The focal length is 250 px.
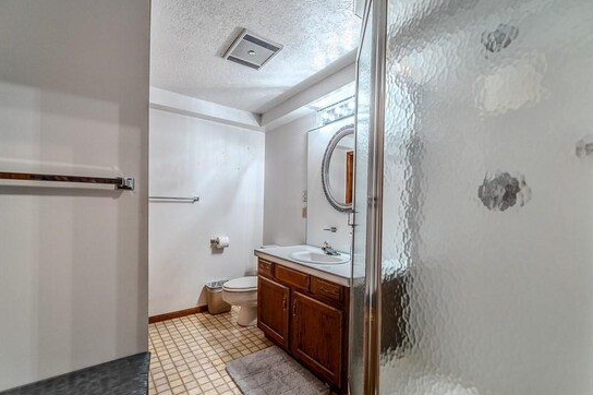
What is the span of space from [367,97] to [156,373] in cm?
225

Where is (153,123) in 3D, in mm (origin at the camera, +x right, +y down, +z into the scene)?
(-1435, -727, 2582)

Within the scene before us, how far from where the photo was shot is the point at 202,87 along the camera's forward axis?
2484 millimetres

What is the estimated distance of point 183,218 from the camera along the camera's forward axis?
2.76 metres

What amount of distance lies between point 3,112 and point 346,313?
68.5 inches

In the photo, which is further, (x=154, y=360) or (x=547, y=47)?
(x=154, y=360)

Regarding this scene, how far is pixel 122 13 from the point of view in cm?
106

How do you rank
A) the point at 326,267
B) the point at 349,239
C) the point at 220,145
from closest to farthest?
the point at 326,267 → the point at 349,239 → the point at 220,145

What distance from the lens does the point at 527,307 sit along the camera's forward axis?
455mm

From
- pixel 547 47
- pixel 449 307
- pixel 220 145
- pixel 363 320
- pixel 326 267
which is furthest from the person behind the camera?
pixel 220 145

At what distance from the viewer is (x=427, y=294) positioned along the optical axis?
0.65 metres

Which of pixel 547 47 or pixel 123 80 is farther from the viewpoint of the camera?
pixel 123 80

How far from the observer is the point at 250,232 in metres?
3.23

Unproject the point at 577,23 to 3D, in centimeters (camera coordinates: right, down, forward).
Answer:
(46, -28, 41)

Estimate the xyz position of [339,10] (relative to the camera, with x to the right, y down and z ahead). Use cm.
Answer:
(25, -107, 149)

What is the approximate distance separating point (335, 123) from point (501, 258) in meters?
2.03

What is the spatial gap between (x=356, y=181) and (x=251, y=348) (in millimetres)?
1667

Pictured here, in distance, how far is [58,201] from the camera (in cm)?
92

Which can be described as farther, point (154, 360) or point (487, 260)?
point (154, 360)

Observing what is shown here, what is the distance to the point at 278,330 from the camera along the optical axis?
2.04 meters

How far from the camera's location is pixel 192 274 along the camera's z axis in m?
2.78

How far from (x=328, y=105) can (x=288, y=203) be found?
113cm

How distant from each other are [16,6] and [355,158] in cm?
156
